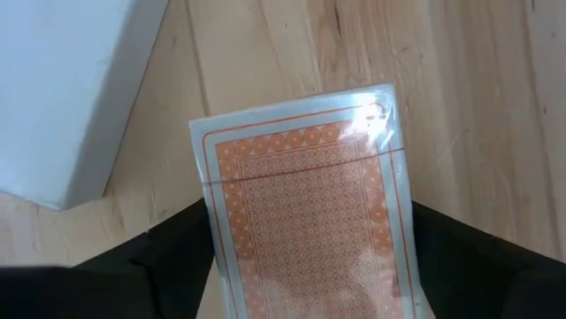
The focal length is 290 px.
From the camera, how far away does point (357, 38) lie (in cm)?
10.4

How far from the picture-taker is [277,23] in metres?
0.105

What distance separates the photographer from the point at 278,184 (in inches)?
3.68

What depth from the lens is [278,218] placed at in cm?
9.4

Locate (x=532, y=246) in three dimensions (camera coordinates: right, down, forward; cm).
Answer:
(9.3, 3.2, 10.8)

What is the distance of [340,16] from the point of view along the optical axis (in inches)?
4.09

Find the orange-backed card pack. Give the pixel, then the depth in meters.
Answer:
[309, 221], 0.094 meters

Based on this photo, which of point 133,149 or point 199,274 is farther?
point 133,149

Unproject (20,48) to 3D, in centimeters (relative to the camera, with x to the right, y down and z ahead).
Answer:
(-8.2, -3.5, 9.0)

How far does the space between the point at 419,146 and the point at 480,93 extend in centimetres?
2.9

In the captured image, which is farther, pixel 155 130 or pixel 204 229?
pixel 155 130

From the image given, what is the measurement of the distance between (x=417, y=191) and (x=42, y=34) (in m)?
0.136

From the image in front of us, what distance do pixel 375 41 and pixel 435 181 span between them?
5.6 centimetres

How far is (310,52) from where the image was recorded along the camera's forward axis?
10.5cm

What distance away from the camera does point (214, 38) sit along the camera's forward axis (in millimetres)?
106

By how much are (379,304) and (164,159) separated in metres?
0.092

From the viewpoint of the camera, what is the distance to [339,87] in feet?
0.348
